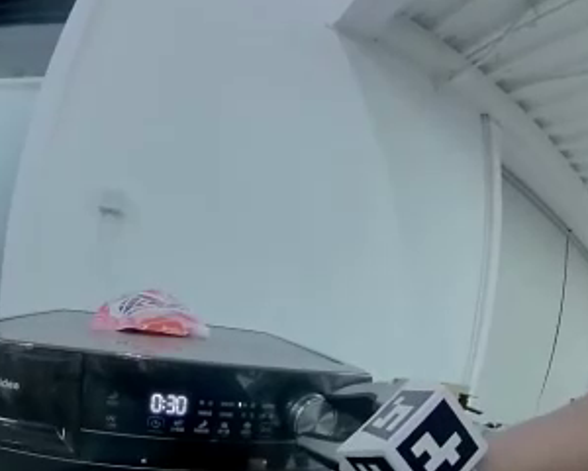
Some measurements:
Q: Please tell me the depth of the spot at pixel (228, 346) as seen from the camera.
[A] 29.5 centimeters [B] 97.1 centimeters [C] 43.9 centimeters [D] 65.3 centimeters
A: [C] 43.9 centimeters
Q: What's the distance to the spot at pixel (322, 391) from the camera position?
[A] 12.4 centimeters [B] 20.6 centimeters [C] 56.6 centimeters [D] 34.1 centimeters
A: [D] 34.1 centimeters
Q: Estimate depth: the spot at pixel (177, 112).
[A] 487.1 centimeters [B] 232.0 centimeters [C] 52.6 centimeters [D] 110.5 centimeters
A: [D] 110.5 centimeters
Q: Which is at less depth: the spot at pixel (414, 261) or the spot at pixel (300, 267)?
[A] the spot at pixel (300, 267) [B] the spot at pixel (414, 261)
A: [A] the spot at pixel (300, 267)
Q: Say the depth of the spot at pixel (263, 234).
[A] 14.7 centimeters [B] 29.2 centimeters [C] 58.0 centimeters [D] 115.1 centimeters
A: [D] 115.1 centimeters
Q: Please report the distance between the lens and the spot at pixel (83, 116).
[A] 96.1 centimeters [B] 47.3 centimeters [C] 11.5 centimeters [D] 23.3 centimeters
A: [A] 96.1 centimeters
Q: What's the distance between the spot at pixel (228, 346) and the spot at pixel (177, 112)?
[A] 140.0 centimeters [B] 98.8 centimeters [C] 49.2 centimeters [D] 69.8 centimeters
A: [B] 98.8 centimeters
